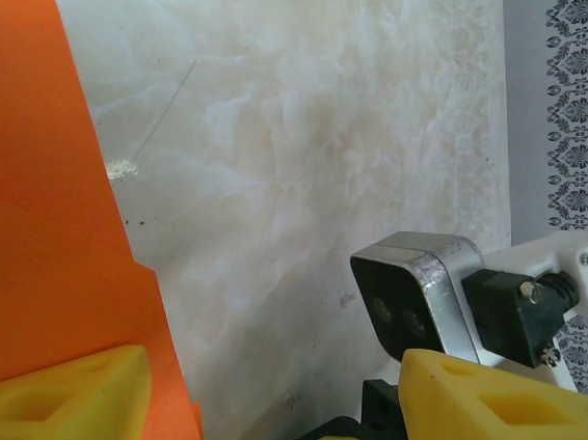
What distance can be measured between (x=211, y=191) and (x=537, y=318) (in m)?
0.092

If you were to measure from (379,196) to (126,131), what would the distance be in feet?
0.483

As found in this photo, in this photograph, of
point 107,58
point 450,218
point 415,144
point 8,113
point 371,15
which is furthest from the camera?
point 450,218

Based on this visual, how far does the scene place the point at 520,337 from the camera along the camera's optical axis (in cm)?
10.2

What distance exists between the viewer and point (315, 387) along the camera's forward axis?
0.169m

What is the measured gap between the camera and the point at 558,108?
0.543m

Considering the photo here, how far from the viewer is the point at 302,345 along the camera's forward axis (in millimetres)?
161

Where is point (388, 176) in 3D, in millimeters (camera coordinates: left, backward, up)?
(-51, -224, 23)

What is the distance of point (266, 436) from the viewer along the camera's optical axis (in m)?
0.144

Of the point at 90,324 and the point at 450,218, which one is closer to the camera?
the point at 90,324

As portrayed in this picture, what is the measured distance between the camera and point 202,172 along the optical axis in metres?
0.117

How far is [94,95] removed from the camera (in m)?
0.090

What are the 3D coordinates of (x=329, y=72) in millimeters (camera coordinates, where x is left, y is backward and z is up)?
(-15, -173, 63)

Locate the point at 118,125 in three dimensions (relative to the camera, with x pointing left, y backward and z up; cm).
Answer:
(4.2, -9.5, 2.3)

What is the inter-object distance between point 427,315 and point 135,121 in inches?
3.53

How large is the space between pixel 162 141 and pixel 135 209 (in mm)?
20

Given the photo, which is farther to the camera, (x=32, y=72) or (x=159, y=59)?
(x=159, y=59)

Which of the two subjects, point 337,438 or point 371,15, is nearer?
point 337,438

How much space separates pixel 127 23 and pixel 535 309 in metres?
0.121

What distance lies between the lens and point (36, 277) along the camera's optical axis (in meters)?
0.072

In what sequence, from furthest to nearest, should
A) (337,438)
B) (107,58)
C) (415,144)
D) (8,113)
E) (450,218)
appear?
(450,218)
(415,144)
(337,438)
(107,58)
(8,113)

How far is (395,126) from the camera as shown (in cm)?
23.2

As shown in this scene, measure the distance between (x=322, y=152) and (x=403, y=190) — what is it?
0.090 meters
